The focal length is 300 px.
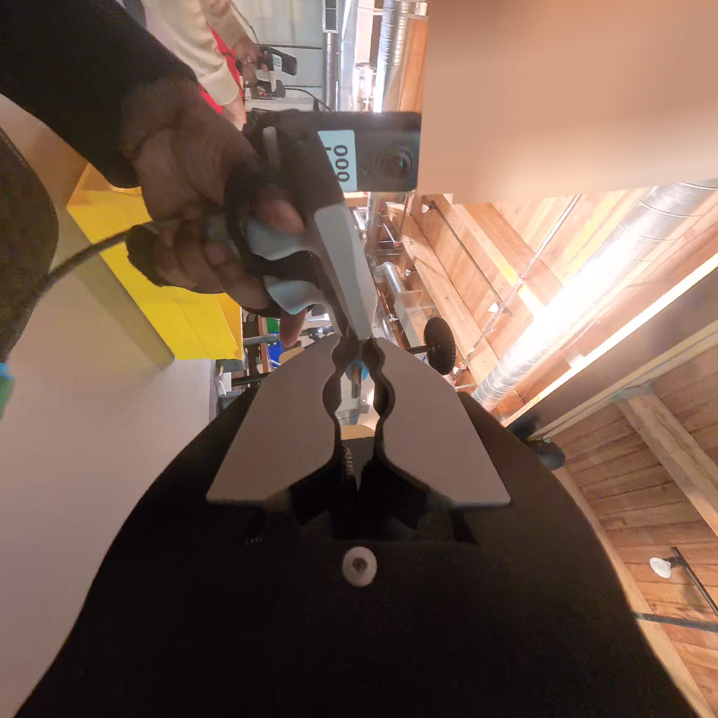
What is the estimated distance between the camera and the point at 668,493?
7.385 ft

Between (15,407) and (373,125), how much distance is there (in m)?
0.304

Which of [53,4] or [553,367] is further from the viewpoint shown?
[553,367]

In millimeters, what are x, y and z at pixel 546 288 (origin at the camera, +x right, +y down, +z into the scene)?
(1715, -640, 2749)

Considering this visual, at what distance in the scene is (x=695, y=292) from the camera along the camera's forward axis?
1.194 metres

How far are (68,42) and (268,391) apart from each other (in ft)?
0.646

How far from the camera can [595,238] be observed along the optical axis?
2455 millimetres

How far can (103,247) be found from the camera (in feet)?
0.845

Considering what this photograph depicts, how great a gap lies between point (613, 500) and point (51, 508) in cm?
367.8

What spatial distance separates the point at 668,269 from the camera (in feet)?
6.648

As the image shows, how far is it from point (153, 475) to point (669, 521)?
339.8cm

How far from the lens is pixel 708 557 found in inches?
81.86

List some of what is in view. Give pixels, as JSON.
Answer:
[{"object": "pale-blue sticker", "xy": [337, 160]}]

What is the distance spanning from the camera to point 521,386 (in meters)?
3.475

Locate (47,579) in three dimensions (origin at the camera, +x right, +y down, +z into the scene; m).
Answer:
(-0.220, 0.156, 0.213)

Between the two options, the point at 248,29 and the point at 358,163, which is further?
the point at 248,29

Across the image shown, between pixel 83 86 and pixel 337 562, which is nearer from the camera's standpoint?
pixel 337 562

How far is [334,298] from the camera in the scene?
0.159m
